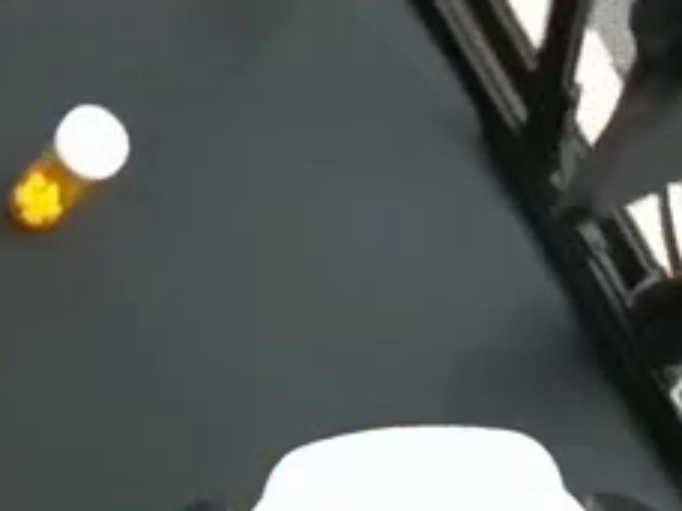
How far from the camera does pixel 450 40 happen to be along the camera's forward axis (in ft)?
2.044

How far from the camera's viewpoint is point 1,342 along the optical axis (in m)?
0.379

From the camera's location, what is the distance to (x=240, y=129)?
49.7 cm

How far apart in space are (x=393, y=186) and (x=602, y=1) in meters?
0.158

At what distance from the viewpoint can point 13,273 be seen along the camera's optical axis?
0.392m

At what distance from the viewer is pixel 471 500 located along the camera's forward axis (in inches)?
3.54

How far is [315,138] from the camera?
52.7 cm

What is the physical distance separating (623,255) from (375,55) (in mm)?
212

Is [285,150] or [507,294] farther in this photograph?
[507,294]

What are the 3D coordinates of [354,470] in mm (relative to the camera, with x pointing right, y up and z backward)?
(1, -22, -96)

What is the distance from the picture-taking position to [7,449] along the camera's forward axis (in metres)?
0.363

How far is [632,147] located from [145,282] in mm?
305

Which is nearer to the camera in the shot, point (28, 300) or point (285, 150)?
point (28, 300)

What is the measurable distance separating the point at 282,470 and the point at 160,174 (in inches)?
14.63

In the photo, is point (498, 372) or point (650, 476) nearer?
point (498, 372)

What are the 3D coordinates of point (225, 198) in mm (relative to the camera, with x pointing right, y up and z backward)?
(-56, 27, -475)

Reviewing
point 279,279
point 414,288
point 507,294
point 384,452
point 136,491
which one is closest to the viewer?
point 384,452

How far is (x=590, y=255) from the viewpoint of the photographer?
61.6 cm

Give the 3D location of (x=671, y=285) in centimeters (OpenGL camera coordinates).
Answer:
(20.8, -2.0, -61.6)

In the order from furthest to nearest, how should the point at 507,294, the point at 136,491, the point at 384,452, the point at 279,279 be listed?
the point at 507,294
the point at 279,279
the point at 136,491
the point at 384,452

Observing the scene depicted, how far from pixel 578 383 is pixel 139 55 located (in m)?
0.323

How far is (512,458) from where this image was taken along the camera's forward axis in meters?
0.096

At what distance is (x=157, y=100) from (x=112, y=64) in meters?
0.026
